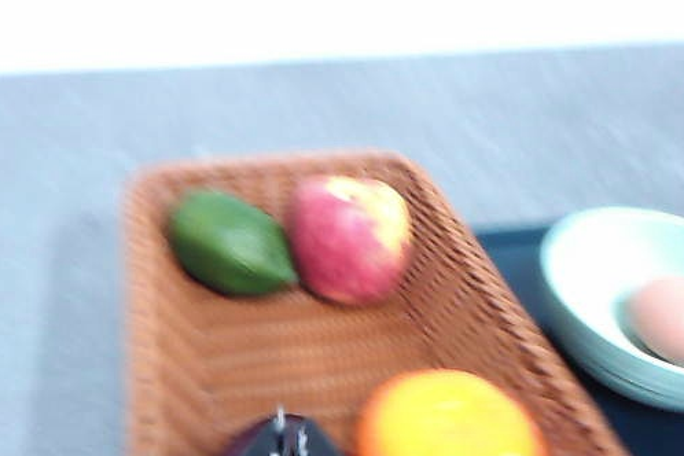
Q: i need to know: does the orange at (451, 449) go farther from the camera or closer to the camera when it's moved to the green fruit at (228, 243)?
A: farther
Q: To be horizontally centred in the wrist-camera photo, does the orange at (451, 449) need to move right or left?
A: left
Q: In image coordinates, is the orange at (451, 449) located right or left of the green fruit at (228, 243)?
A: right
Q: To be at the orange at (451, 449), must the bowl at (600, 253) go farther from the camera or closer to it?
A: closer
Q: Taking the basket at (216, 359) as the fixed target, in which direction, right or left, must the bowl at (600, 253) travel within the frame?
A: left
